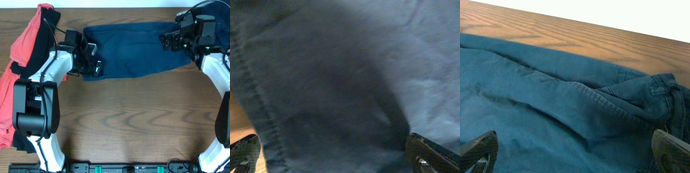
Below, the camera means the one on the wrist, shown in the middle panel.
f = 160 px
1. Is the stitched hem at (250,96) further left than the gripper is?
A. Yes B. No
A
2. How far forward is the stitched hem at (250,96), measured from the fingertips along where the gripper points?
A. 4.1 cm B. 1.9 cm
B
